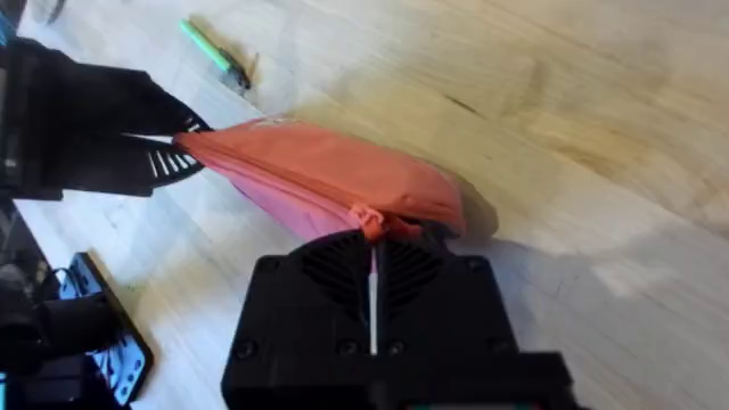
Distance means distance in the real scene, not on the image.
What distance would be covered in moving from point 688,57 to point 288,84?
0.967 feet

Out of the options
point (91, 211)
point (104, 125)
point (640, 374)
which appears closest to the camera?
point (640, 374)

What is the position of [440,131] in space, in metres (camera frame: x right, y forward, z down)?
(0.051, 0.303, -0.049)

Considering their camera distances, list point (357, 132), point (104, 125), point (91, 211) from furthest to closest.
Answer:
1. point (91, 211)
2. point (357, 132)
3. point (104, 125)

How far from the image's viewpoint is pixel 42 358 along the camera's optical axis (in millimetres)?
420

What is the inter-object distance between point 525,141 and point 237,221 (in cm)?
27.2

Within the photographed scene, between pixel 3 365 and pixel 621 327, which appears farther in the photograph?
pixel 3 365

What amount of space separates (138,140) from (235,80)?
14.9 centimetres

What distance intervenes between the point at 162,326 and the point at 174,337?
0.081 feet

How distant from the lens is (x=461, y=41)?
29.9 cm

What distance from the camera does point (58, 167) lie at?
27.5cm

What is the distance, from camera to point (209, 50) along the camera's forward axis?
16.96 inches

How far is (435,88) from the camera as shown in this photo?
307 mm

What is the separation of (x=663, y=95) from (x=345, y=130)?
217mm

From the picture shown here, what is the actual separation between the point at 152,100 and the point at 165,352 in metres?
0.282

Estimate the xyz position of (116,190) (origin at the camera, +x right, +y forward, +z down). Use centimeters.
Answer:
(-18.0, 29.6, -0.6)

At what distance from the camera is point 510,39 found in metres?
0.282

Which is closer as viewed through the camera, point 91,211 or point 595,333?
point 595,333

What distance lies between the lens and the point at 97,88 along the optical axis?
281mm

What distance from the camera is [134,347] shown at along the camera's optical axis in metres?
0.456

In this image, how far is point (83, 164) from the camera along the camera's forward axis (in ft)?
0.924

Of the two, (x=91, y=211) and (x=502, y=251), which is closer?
(x=502, y=251)

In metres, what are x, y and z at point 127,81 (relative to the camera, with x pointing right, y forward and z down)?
(-0.168, 0.288, -0.082)
